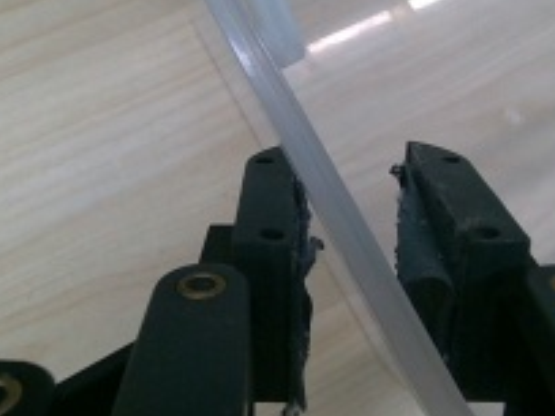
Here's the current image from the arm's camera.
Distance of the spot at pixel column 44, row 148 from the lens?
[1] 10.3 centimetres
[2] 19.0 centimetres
[2] 19.0 centimetres
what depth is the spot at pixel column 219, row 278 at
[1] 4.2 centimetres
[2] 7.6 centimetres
[2] 7.6 centimetres
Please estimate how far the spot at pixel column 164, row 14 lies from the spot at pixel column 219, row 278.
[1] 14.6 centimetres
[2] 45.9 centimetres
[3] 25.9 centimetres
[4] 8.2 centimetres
[1] 14.6 centimetres
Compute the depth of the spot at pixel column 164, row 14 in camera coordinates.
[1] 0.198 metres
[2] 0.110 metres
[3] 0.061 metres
[1] 0.198 metres
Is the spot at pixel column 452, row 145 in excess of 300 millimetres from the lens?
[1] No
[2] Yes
[1] No
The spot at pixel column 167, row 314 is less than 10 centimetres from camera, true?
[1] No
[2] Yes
[2] Yes
